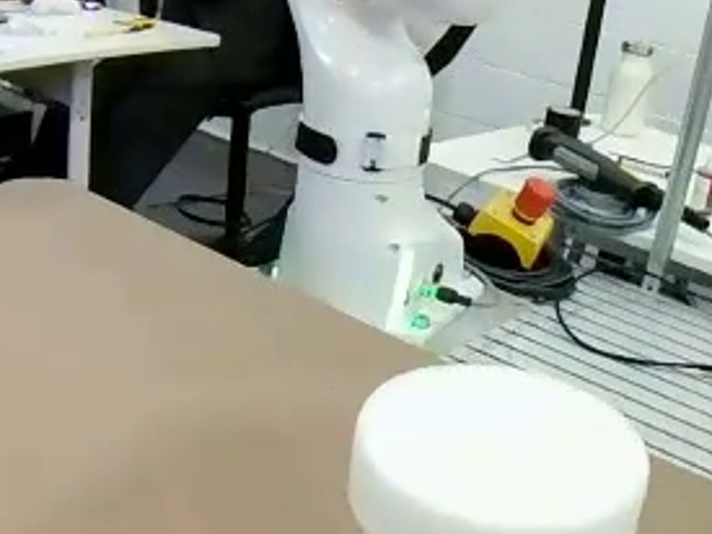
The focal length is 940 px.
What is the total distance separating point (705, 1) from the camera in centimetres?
243.4

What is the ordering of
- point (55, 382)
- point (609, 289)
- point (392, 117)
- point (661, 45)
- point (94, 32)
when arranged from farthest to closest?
point (661, 45)
point (94, 32)
point (609, 289)
point (392, 117)
point (55, 382)

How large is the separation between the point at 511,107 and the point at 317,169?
225.0 centimetres

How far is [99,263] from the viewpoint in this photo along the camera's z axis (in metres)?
0.622

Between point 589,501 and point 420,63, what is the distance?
67.5 cm

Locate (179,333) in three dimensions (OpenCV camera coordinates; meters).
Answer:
(-0.104, 0.037, 0.542)

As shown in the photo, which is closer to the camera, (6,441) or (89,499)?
(89,499)

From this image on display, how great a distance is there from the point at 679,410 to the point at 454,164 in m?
0.524

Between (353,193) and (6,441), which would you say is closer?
(6,441)

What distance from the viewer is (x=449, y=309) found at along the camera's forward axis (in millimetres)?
850

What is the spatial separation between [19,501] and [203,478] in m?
0.085

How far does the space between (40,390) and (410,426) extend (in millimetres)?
364

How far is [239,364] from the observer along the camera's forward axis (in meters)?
0.516

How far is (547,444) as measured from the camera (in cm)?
15.2

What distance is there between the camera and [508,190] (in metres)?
1.040

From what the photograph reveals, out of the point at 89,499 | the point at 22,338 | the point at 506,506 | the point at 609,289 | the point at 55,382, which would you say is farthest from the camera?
the point at 609,289

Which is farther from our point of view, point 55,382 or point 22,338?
point 22,338

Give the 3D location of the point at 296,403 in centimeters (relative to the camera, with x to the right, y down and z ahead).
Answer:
(-3.2, 7.0, 48.4)

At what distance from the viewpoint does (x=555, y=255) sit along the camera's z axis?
3.439 feet

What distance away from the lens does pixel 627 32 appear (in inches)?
102.72

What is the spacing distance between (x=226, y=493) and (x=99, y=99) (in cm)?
197.4

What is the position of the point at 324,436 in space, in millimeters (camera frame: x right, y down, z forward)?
(-17, 83, 459)

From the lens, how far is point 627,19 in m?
2.602
